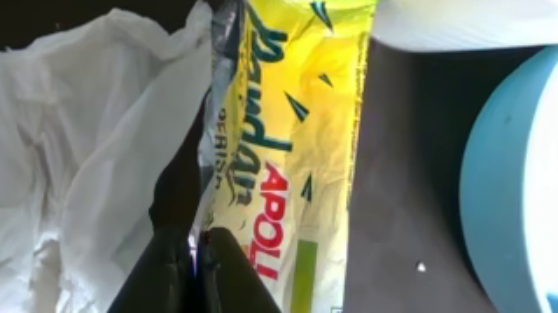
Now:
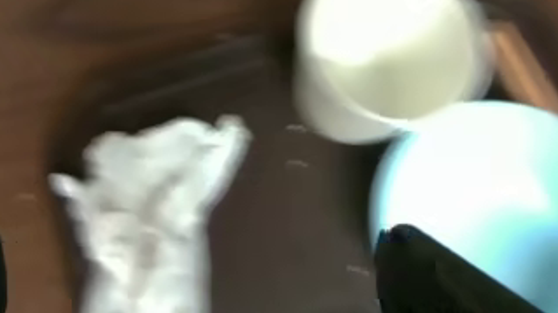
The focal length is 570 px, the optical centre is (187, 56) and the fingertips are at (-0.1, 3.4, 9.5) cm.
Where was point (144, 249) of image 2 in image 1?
[38, 278]
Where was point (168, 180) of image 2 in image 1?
[81, 136]
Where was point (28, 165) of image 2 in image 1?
out of view
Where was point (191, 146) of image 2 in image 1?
[131, 64]
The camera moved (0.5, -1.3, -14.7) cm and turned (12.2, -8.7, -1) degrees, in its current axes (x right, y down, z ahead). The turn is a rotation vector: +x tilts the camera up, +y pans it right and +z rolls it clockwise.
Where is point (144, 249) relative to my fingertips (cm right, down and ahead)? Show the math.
Match in image 1: (38, 278)
Lens distortion: small
Without the rotation = (38, 278) rotated by (-12.2, 8.7, 1) degrees = (111, 421)
Shift in y = 421 - 249 = 172 px
Pixels from centre = 421 - 56 = 365 px
Depth = (focal length × move down - pixels from centre × move ahead) / shift = (570 × (-1.3) - 365 × (-14.7)) / 172 = (-741 - (-5365.5)) / 172 = 4624.5 / 172 = 26.9 cm
Right of the camera = (x - centre x) × depth / focal length = (144 - 187) × 26.9 / 570 = -2.0 cm
Down from the camera = (y - centre y) × depth / focal length = (249 - 56) × 26.9 / 570 = 9.1 cm
From the fingertips = (right, down, depth) - fingertips = (-2.0, 9.1, 26.9) - (-0.1, 3.4, 9.5) = (-1.9, 5.7, 17.4) cm
Between the fingers? no
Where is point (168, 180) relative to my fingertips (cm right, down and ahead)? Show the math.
Match in image 1: (81, 136)
Lens distortion: small
Without the rotation = (81, 136) rotated by (-12.2, 8.7, 1) degrees = (163, 262)
Shift in y = 262 - 180 = 82 px
Pixels from centre = 262 - 56 = 206 px
Depth = (focal length × move down - pixels from centre × move ahead) / shift = (570 × (-1.3) - 206 × (-14.7)) / 82 = (-741 - (-3028.2)) / 82 = 2287.2 / 82 = 27.9 cm
Right of the camera = (x - centre x) × depth / focal length = (168 - 187) × 27.9 / 570 = -0.9 cm
Down from the camera = (y - centre y) × depth / focal length = (180 - 56) × 27.9 / 570 = 6.1 cm
From the fingertips = (right, down, depth) - fingertips = (-0.9, 6.1, 27.9) - (-0.1, 3.4, 9.5) = (-0.8, 2.7, 18.4) cm
Between the fingers? no
